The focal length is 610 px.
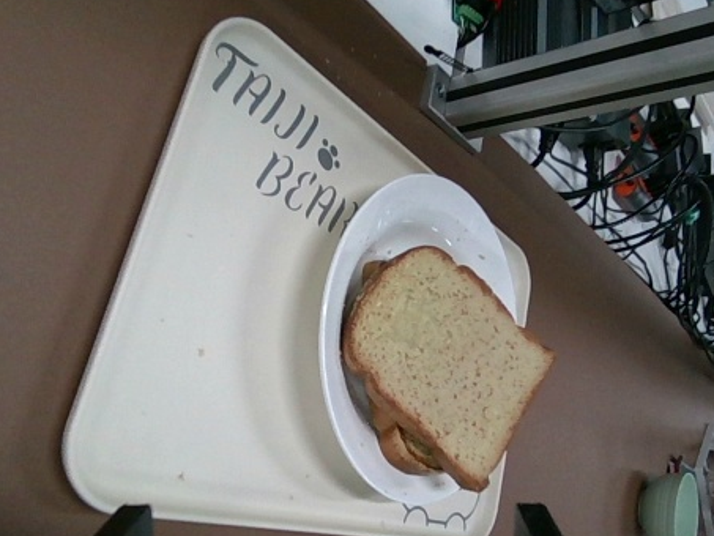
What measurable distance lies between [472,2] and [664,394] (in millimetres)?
725

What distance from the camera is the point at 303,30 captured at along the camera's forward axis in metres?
0.39

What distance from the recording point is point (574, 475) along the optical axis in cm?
68.7

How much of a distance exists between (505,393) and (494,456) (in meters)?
0.04

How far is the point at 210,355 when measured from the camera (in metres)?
0.33

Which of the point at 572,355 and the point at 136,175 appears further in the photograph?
the point at 572,355

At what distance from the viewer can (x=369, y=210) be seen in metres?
0.40

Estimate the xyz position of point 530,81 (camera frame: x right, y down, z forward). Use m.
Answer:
(0.129, -0.138, 0.452)

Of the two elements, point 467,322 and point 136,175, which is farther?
point 467,322

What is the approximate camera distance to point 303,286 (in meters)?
0.38

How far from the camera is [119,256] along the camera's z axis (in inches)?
11.63

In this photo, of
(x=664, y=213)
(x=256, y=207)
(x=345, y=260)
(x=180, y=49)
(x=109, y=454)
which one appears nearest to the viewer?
(x=109, y=454)

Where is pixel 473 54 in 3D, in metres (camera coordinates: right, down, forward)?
(0.106, -0.194, 0.557)

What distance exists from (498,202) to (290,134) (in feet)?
0.87

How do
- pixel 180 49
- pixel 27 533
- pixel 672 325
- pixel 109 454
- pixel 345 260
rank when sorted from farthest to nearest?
pixel 672 325 → pixel 345 260 → pixel 180 49 → pixel 109 454 → pixel 27 533

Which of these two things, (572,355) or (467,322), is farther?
(572,355)

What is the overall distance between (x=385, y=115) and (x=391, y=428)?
0.23 meters

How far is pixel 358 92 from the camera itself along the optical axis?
0.43 m

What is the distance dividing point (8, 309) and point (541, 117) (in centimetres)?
37.9

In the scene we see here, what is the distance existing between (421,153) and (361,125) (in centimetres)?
7.8

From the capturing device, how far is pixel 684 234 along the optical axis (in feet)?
3.47

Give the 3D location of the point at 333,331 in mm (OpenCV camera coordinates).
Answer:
(-14, 39, 370)

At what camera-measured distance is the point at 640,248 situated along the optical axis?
0.91 m
